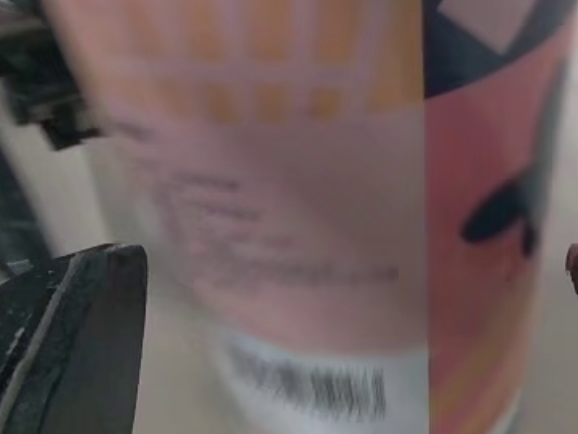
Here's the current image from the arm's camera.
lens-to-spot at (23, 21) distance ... 5.8 inches
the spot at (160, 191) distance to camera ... 3.5 inches
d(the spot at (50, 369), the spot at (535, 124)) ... 2.5 inches
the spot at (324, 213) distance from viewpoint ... 3.1 inches
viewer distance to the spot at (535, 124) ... 3.2 inches
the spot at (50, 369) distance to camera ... 2.5 inches
